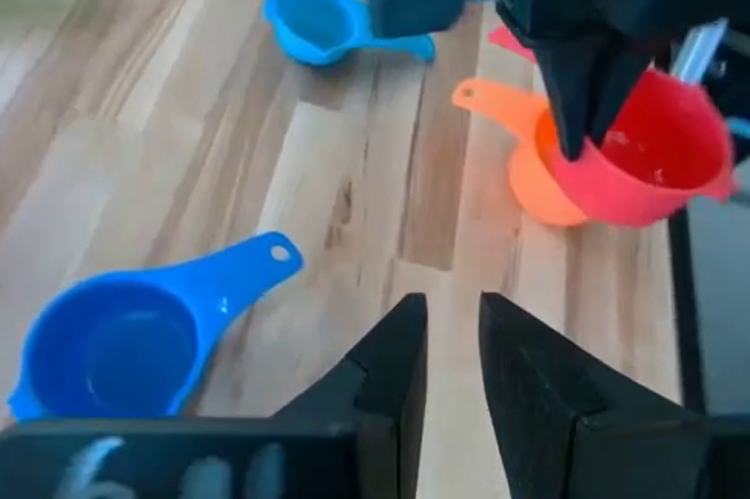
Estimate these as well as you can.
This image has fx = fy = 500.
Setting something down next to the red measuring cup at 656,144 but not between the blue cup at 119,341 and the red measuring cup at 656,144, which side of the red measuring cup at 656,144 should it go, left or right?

right

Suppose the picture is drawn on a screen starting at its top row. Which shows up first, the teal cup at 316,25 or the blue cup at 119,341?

the teal cup

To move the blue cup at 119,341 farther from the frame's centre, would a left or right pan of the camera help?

right

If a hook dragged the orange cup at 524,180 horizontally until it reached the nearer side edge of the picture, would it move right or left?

right

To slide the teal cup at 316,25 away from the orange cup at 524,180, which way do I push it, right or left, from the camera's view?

left

